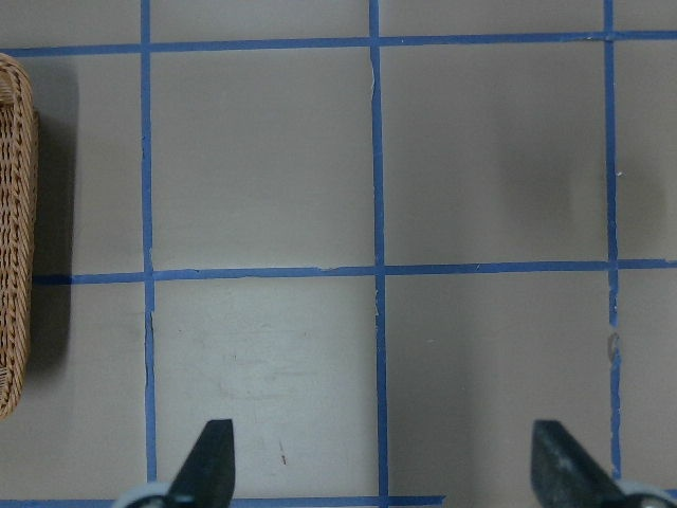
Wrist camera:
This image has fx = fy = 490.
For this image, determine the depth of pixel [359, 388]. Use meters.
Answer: It's roughly 0.50 m from the lens.
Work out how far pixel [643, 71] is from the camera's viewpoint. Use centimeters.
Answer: About 51 cm from the camera.
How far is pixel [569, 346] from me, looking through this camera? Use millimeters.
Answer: Roughly 504 mm.
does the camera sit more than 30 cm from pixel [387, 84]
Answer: yes
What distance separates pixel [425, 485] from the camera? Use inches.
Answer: Somewhere near 20 in.
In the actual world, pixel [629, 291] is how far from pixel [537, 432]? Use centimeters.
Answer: approx 44 cm
